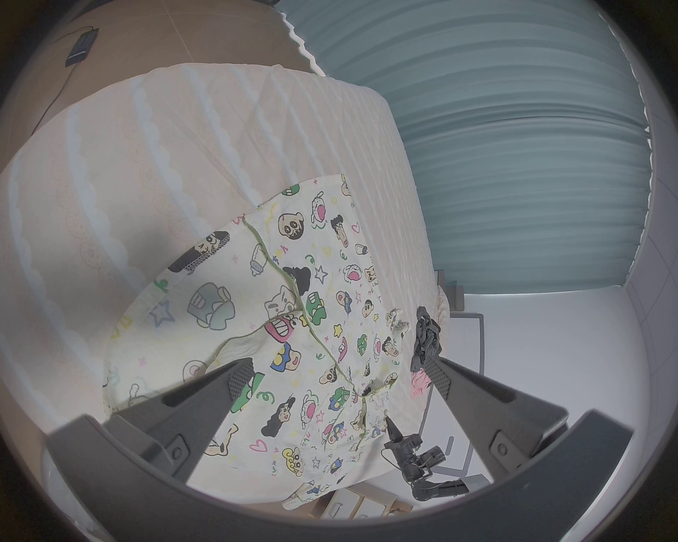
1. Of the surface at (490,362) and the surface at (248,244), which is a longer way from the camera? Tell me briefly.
The surface at (490,362), I'd say.
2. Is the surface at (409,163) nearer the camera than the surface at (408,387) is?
no
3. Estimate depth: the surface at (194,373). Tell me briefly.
Maybe 5.0 in.
